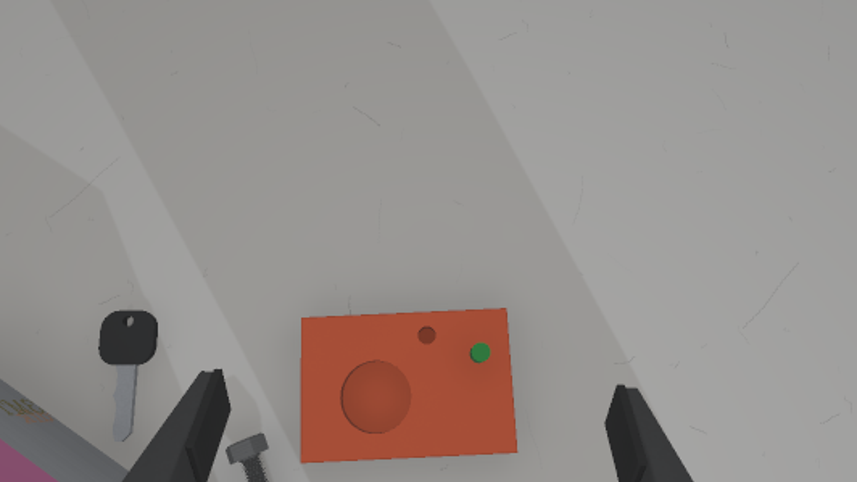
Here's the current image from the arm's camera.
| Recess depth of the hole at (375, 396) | 0.006m |
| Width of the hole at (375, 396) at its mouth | 0.025m |
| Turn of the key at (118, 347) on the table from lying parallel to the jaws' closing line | 86 degrees |
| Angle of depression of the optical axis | 77 degrees |
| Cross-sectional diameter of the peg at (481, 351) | 0.007m |
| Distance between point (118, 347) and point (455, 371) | 0.125m |
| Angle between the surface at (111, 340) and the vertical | 90 degrees |
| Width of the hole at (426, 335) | 0.007m |
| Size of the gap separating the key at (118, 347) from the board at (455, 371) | 0.056m |
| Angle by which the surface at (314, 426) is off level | 0 degrees |
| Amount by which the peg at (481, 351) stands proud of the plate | 0.012m |
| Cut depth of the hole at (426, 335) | 0.008m |
